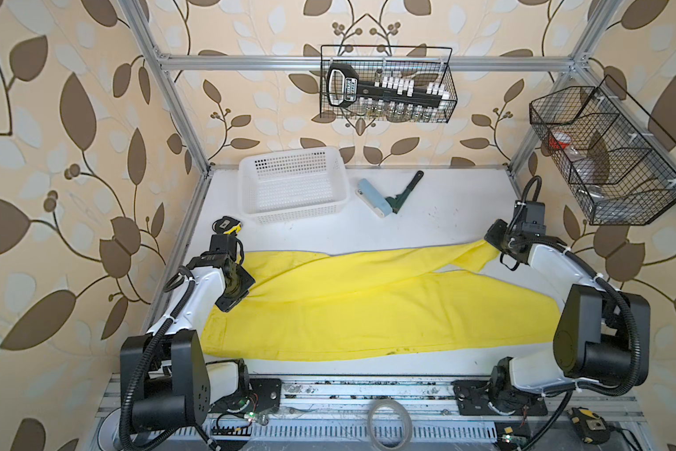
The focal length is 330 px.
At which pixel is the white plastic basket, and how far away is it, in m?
(280, 184), 1.180 m
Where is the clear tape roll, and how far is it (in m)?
(403, 442), 0.667 m
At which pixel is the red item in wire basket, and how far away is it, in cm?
(562, 140), 82.3 cm
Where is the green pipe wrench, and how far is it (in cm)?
(397, 202), 111.2 cm
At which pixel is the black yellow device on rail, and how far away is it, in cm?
(591, 428), 69.1 cm
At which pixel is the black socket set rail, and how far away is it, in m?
(344, 87), 0.865 m
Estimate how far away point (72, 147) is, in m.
0.67
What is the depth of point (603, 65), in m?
0.86
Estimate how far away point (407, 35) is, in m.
0.89
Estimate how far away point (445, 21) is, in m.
0.86
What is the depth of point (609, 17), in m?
0.82
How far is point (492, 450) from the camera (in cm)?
69.4
